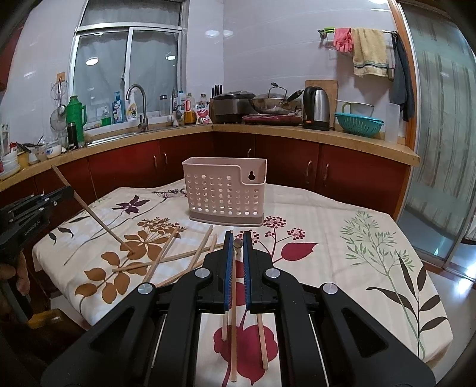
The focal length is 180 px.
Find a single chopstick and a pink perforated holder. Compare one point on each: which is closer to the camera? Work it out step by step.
Single chopstick: pixel (233, 313), depth ≈ 22.1 cm
Pink perforated holder: pixel (225, 190), depth ≈ 40.0 cm
Depths: 22.1 < 40.0
Closer: single chopstick
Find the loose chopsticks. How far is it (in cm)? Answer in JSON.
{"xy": [178, 256], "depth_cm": 32.4}
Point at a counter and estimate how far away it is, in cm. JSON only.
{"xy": [347, 141], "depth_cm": 58.2}
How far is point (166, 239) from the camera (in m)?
0.379
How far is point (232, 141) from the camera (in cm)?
105.3
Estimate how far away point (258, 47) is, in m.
1.268
